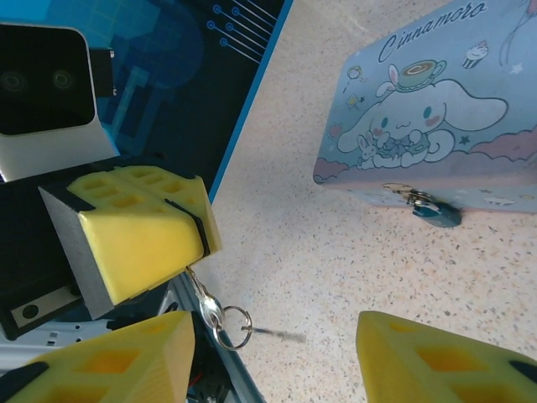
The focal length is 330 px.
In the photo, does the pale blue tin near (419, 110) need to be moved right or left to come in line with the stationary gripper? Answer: Left
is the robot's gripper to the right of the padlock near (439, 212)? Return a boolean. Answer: False
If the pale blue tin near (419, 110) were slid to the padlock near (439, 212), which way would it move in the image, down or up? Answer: Down
